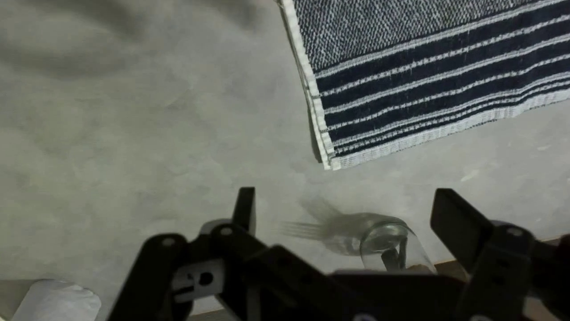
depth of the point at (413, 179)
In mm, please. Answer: 405 mm
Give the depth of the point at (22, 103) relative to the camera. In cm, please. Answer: 29.5 cm
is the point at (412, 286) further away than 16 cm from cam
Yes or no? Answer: No
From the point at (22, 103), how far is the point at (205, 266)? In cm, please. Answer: 29.3 cm
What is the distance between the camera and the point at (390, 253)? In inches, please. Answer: 17.0 in
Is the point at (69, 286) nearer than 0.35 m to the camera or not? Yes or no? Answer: No
